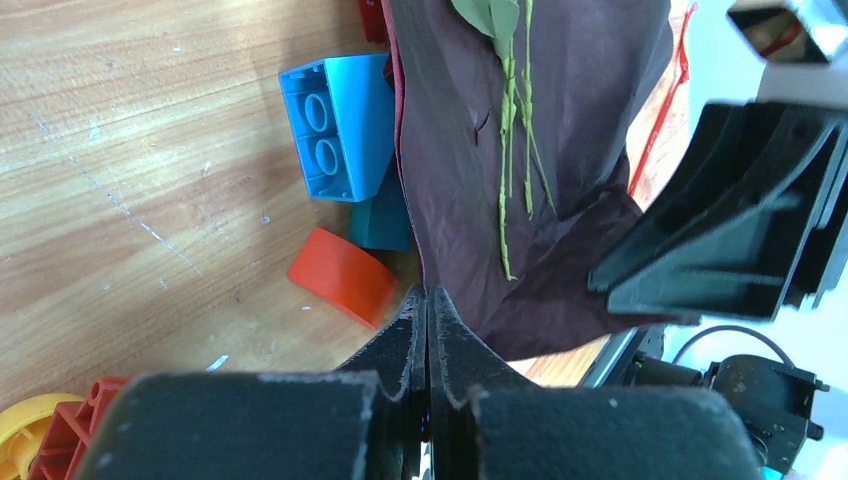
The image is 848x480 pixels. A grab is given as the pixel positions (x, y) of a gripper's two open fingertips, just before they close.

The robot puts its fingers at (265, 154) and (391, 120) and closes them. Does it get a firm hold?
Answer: Yes

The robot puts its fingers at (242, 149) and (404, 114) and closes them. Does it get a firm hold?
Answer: Yes

